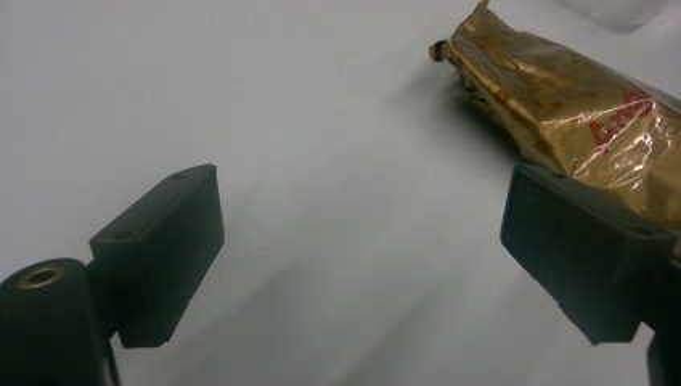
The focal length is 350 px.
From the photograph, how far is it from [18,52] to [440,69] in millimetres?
216

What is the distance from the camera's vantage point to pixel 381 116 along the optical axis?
169 mm

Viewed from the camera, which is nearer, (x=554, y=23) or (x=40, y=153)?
(x=40, y=153)

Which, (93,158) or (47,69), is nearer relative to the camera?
(93,158)

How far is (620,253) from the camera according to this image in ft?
0.211

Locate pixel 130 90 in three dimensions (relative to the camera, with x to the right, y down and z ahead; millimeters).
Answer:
(-98, -48, 162)

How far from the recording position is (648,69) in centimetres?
21.9

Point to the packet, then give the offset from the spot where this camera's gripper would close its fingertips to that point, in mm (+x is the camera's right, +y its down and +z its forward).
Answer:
(579, 119), offset (88, -32, 30)

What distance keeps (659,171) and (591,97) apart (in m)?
0.039

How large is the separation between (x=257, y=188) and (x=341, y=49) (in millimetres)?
106

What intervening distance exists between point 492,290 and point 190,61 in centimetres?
17.5

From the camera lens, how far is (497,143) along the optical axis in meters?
0.166

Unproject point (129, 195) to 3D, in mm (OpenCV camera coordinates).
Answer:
(-79, 1, 130)

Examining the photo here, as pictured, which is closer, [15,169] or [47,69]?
[15,169]

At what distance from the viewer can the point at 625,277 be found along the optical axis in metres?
0.065

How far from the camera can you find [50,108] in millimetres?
151

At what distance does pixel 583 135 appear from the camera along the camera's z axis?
0.459 ft

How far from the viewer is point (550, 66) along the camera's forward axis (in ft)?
0.534
